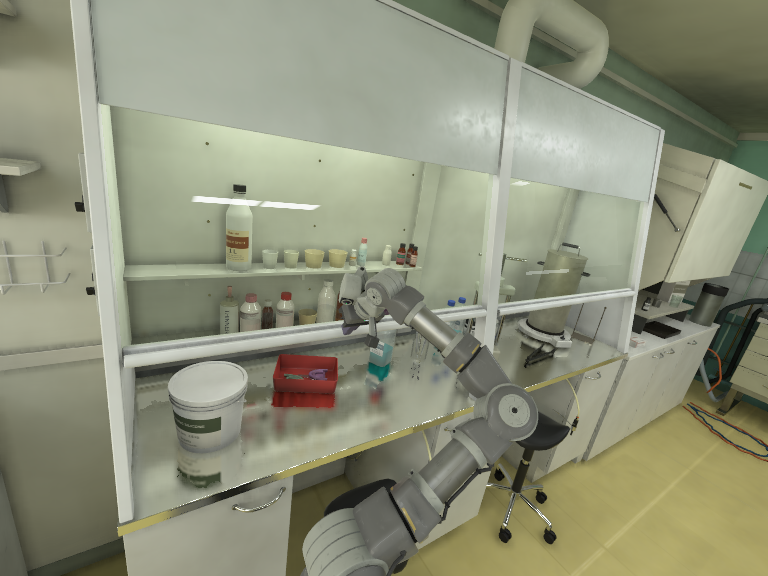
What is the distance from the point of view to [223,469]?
3.035 ft

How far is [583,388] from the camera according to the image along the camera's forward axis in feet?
6.213

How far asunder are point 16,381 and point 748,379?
4750mm

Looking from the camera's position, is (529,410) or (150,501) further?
(150,501)

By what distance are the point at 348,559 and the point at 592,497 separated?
2.228 m

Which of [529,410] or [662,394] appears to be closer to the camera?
[529,410]

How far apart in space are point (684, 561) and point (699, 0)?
2.617 metres

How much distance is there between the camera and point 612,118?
61.66 inches

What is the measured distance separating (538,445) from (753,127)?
3.740 metres

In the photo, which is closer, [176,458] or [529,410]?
[529,410]

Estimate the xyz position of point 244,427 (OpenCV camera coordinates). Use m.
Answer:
(-0.427, 0.427, 1.075)

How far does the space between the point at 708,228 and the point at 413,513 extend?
280.9cm

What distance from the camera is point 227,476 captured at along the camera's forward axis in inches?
35.71

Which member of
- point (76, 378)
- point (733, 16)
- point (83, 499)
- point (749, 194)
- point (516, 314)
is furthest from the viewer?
point (749, 194)

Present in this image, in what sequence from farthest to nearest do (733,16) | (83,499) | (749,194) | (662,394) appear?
1. (662,394)
2. (749,194)
3. (733,16)
4. (83,499)

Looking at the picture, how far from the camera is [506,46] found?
4.209 ft

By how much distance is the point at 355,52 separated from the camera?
34.53 inches

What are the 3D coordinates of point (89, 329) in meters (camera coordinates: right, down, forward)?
(-0.959, 0.135, 1.143)

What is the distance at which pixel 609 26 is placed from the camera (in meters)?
1.764

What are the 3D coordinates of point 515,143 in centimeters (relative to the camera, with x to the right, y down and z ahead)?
(46.8, -51.4, 124.9)

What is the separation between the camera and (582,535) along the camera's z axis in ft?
6.078

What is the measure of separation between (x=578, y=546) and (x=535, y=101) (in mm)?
2108

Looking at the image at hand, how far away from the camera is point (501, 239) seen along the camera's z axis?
1.278 metres
